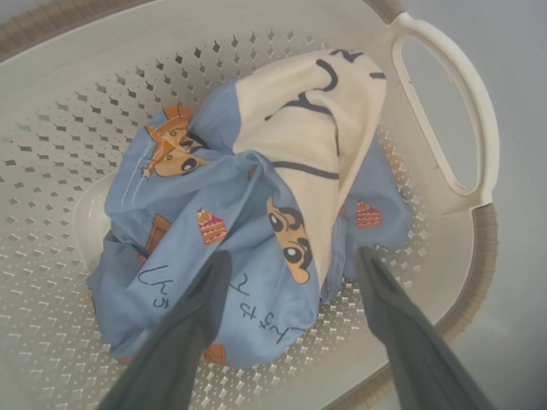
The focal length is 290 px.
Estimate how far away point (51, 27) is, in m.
0.13
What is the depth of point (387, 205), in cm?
20.7
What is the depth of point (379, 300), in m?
0.08
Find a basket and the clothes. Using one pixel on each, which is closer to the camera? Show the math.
Basket: at (45, 147), depth ≈ 18.4 cm
Clothes: at (208, 193), depth ≈ 15.6 cm
Depths: 15.6 < 18.4
Closer: clothes
